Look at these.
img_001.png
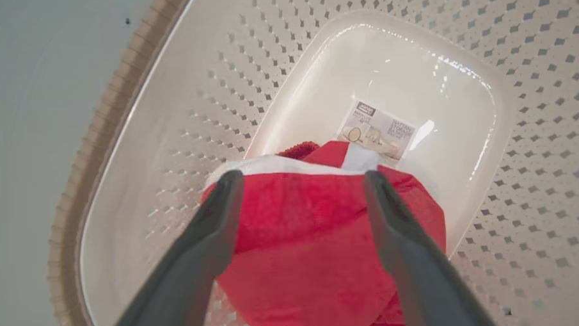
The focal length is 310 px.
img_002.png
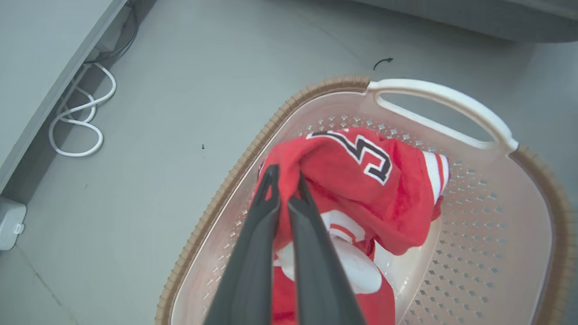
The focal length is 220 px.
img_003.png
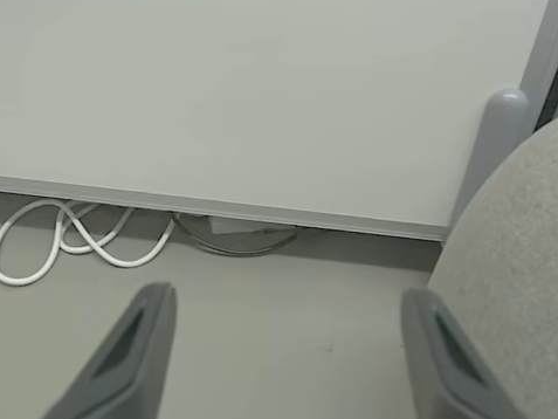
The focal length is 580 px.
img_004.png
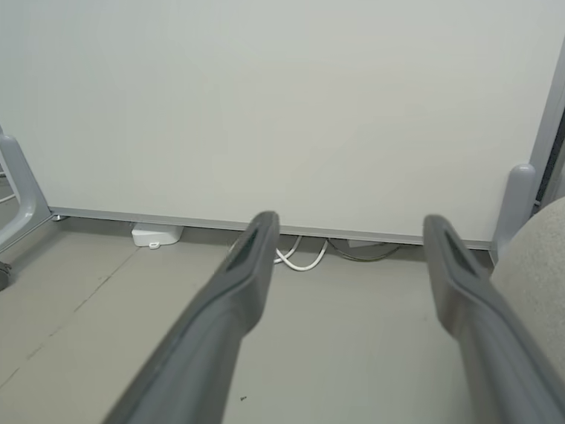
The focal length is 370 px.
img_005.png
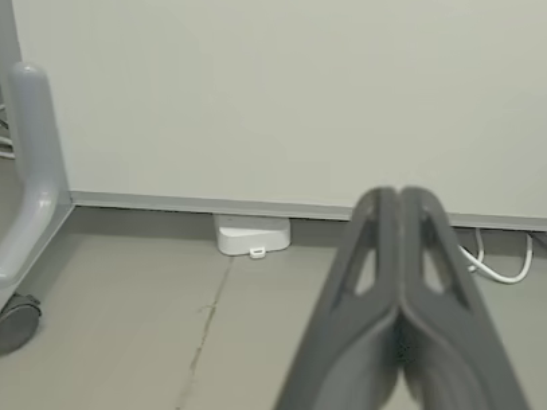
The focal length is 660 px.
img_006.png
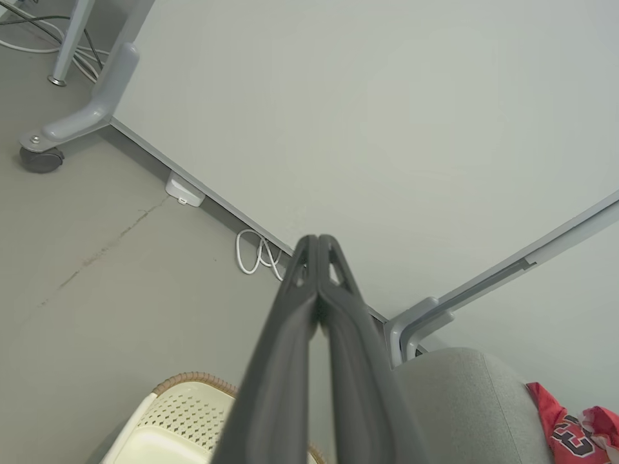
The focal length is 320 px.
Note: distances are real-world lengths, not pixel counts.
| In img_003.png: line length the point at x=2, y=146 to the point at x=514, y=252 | 57 cm |
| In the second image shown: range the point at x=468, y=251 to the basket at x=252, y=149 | 23 cm |
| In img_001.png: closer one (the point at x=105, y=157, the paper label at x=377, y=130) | the point at x=105, y=157 |
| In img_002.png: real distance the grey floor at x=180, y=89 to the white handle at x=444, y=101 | 43 cm |
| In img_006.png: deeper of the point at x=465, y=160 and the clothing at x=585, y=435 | the point at x=465, y=160 |
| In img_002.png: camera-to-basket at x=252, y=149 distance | 19 cm |
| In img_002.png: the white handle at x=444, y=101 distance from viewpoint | 16 cm |
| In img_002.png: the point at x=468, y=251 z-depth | 21 cm |
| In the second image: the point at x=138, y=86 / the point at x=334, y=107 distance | 44 cm |
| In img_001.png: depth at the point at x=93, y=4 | 33 cm |
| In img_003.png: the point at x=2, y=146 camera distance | 64 cm |
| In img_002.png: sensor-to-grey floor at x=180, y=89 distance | 42 cm |
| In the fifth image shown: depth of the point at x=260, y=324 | 79 cm |
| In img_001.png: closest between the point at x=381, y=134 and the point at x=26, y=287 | the point at x=381, y=134 |
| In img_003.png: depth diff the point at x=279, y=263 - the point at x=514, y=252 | 45 cm |
